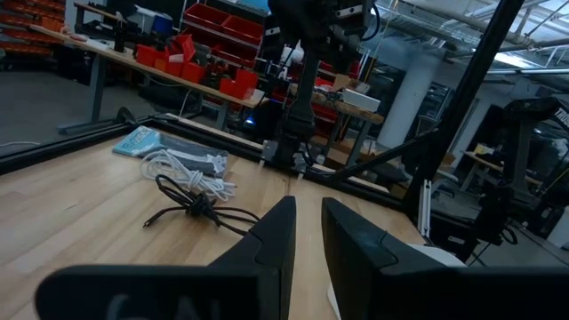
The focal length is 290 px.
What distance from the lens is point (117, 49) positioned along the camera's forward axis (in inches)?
107.83

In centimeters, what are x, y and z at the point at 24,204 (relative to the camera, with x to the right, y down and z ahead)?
(-32.3, 5.2, 35.0)

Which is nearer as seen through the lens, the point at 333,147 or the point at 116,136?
the point at 116,136

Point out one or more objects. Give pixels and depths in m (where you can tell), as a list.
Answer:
- black cable (191, 206)
- blue packet (143, 140): 0.649 m
- white cable (191, 173)

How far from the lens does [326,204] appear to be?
0.328 feet

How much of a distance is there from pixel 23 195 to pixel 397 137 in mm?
5439

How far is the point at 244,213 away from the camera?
50.9 cm

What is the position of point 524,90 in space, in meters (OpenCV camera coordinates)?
(4.210, -1.278, 5.029)

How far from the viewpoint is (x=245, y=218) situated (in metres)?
0.50

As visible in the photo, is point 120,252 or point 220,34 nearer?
point 120,252

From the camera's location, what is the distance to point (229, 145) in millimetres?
814

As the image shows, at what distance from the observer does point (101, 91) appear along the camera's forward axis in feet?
9.79

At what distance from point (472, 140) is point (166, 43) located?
16.490 feet

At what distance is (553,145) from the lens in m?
3.90

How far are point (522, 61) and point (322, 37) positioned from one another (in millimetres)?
6251

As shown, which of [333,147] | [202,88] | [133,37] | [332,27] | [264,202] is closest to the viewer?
[332,27]

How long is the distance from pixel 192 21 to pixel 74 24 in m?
1.35

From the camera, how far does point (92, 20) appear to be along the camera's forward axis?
298.6 cm
